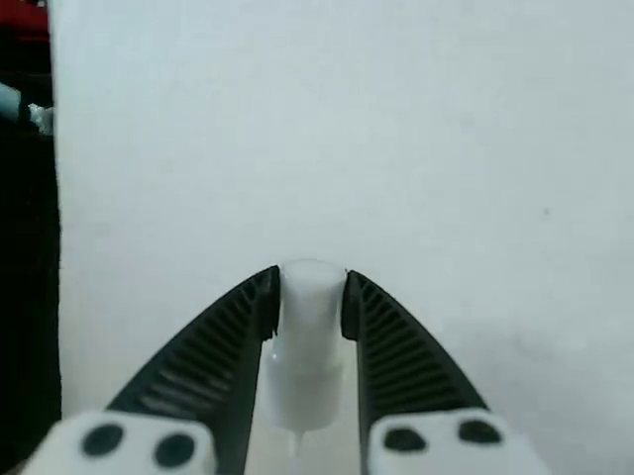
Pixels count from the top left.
Q: How much more distant from the viewpoint is the spot at column 94, row 134 than the spot at column 285, row 182 (centimeters)?
A: 5.6 centimetres
Q: What is the depth value of the spot at column 315, row 321 (centimeters)?
A: 13.8 centimetres
Q: Which has the lower depth value, the spot at column 482, row 84 or the spot at column 296, row 74?
A: The spot at column 482, row 84
Q: Does the spot at column 249, row 106 fall at a range of less than 11 centimetres from the camera? True or false?
A: False
Q: What's the camera depth reading for the spot at column 493, row 17 (centimeters)?
A: 15.4 centimetres
